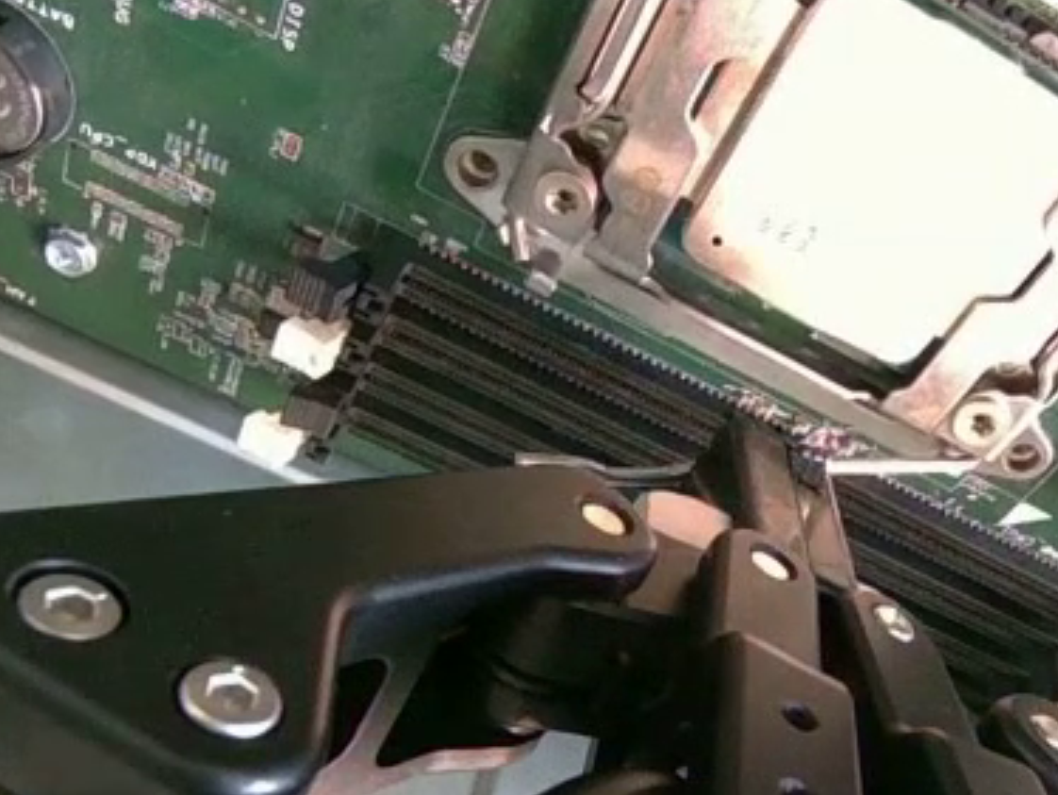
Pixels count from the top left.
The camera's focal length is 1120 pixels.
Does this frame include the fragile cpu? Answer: yes
